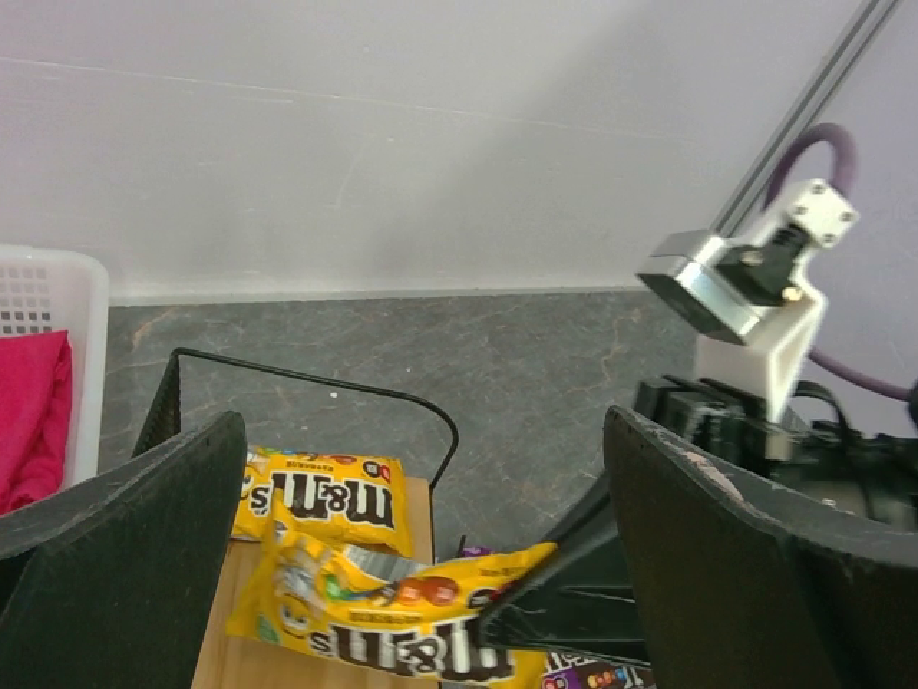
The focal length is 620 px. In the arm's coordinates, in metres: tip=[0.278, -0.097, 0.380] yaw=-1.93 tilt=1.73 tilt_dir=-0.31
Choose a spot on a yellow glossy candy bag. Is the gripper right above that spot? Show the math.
Yellow glossy candy bag: pixel (363, 609)
Going straight down, the gripper lands at: (334, 660)
Error right in the picture: about 0.006 m
Error up in the picture: about 0.012 m
Picture right, in the arm's axes = (cos(yaw), sin(yaw)) = (cos(-1.93), sin(-1.93)) = (-0.352, -0.936)
Picture up, in the arm's axes = (-sin(yaw), cos(yaw)) = (0.936, -0.352)
Move = error right * picture right + error up * picture up = 0.006 * (-0.352, -0.936) + 0.012 * (0.936, -0.352) = (0.009, -0.010) m
Goal = tip + move = (0.278, -0.097) + (0.009, -0.010) = (0.287, -0.107) m
Distance to move = sqrt(0.009^2 + (-0.010)^2) = 0.013 m
Lined up (within 0.02 m)? 0.013 < 0.02, so yes
